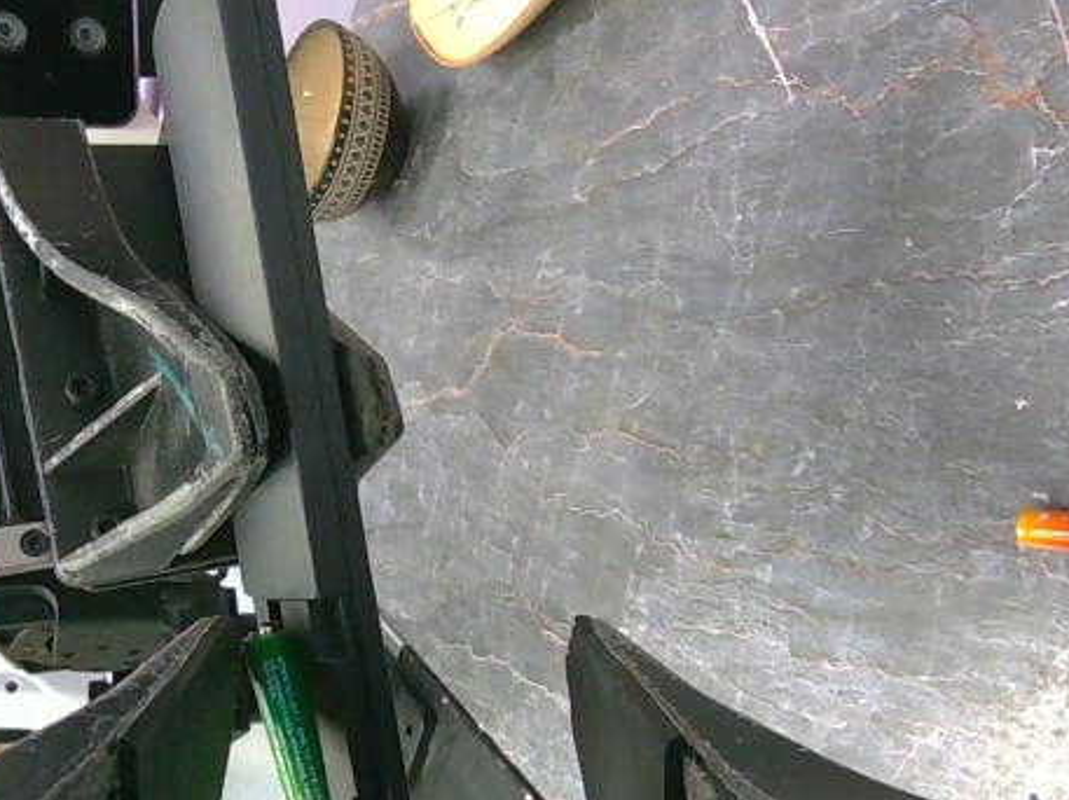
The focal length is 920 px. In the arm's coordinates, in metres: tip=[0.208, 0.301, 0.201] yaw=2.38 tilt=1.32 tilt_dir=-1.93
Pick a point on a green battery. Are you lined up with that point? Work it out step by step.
Green battery: pixel (279, 679)
Where the gripper would land, going straight down: (398, 635)
Offset right in the picture ≈ -0.009 m
Offset up in the picture ≈ -0.007 m
Picture right, in the arm's axes = (cos(yaw), sin(yaw)) = (cos(2.38), sin(2.38)) = (-0.724, 0.690)
Picture up, in the arm's axes = (-sin(yaw), cos(yaw)) = (-0.690, -0.724)
Move = offset right × picture right + offset up × picture up = -0.009 × (-0.724, 0.690) + (-0.007) × (-0.690, -0.724) = (0.011, -0.001) m
Goal = tip + move = (0.208, 0.301) + (0.011, -0.001) = (0.219, 0.300) m
Distance to move = √(0.011² + (-0.001)²) = 0.011 m
Lined up (within 0.02 m)? 0.011 < 0.02, so yes
